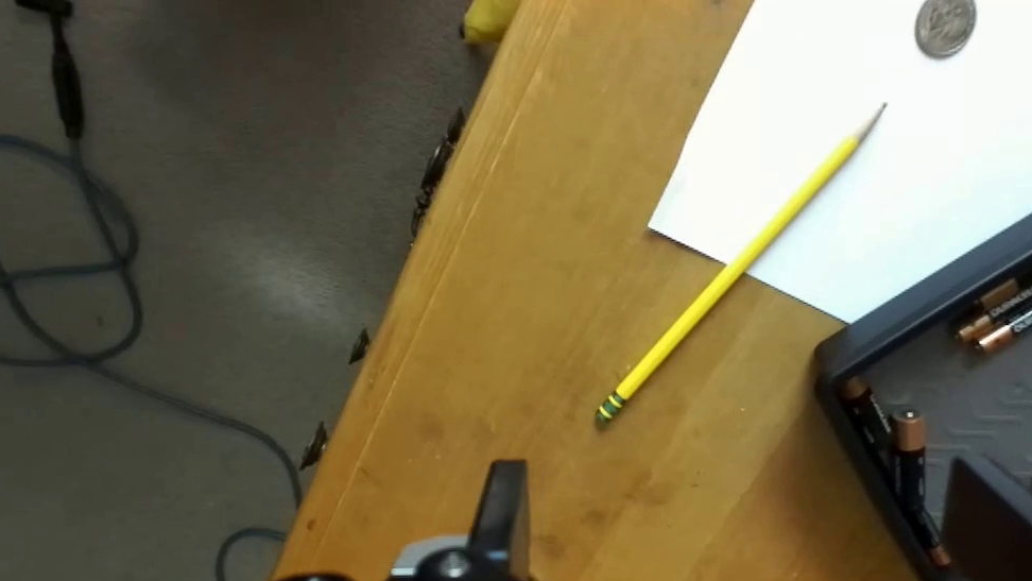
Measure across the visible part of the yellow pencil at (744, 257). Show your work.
Actual span ~ 17.6 cm
Edge pixels: (596, 421), (885, 104)
Apparent span = sqrt((885 - 596)**2 + (421 - 104)**2) = 429 px
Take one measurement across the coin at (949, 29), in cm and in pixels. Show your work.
Actual span ~ 2.2 cm
Edge pixels: (915, 29), (973, 29)
Apparent span = 973 - 915 = 58 px
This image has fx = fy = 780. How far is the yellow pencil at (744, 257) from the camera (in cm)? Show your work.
Depth = focal length * actual span / apparent span = 780 * 17.6 / 429 = 32.0 cm
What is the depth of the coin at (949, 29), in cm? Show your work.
Depth = focal length * actual span / apparent span = 780 * 2.2 / 58 = 29.6 cm
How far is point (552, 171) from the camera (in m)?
0.31
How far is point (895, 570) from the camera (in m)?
0.41
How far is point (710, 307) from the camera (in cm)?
33.9
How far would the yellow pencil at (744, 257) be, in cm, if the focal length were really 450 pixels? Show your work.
Depth = focal length * actual span / apparent span = 450 * 17.6 / 429 = 18.5 cm
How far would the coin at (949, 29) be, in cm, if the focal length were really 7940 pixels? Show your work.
Depth = focal length * actual span / apparent span = 7940 * 2.2 / 58 = 301.2 cm
